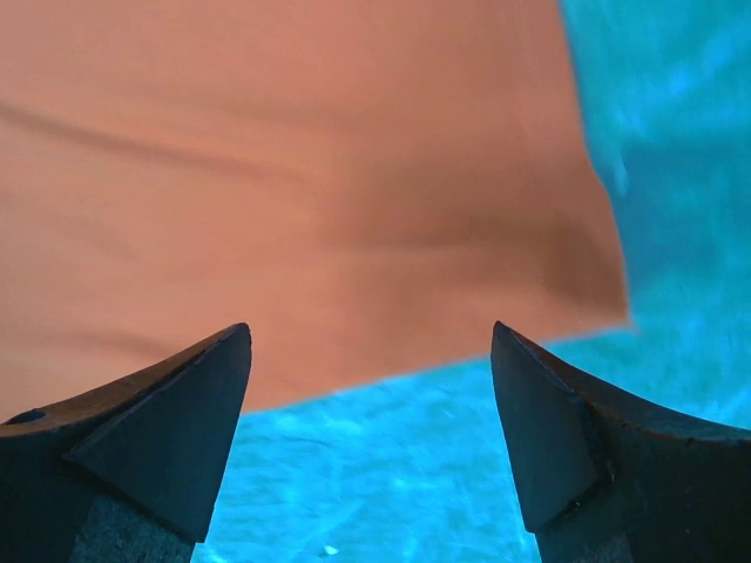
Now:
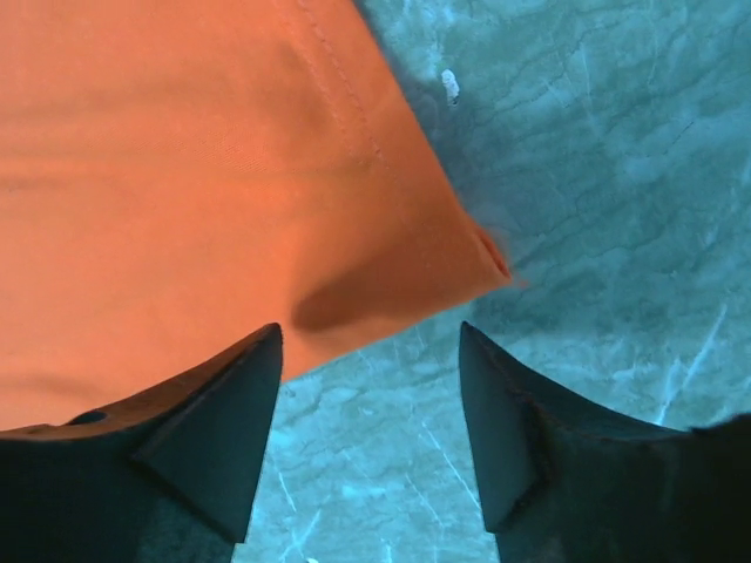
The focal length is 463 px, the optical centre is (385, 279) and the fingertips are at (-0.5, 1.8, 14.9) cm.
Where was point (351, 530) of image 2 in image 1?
[385, 522]
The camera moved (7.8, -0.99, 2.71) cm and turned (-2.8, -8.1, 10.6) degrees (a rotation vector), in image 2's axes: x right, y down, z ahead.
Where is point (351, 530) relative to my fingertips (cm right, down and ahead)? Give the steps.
In image 1: (385, 522)
Lens distortion: small
Corrected for the turn = (385, 522) rotated by (2.8, 8.1, -10.6) degrees = (492, 488)
Shift in x = 492 - 351 = 141 px
Pixels from centre = 492 - 385 = 107 px
Depth = (focal length × move right - pixels from centre × move ahead) / shift = (463 × 7.8 - 107 × 2.71) / 141 = (3611.4 - 289.97) / 141 = 3321.43 / 141 = 23.6 cm
Right of the camera ≈ -1.7 cm
Down from the camera ≈ 13.0 cm
Offset = (right, down, depth) - fingertips = (-1.7, 13.0, 23.6) - (-0.5, 1.8, 14.9) = (-1.2, 11.2, 8.7) cm
Would the fingertips close on that exact spot? no
